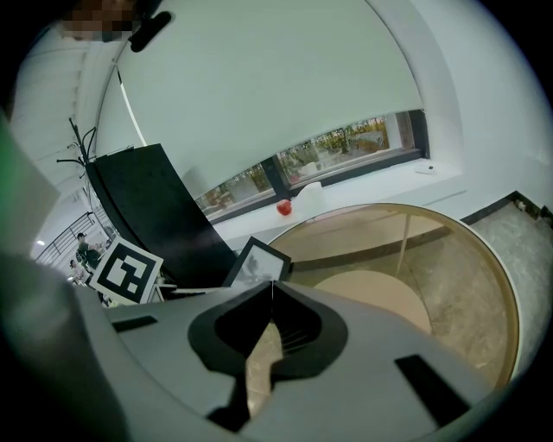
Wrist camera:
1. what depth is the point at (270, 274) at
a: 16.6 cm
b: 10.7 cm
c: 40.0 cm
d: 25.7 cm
d
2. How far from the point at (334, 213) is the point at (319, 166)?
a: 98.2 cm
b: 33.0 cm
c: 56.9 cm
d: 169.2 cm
c
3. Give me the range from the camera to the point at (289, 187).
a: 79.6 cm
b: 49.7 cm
a
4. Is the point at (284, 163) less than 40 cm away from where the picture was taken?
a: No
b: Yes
a
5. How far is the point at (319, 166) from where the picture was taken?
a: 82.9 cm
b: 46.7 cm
a
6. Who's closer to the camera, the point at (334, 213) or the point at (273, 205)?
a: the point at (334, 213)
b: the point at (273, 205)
a
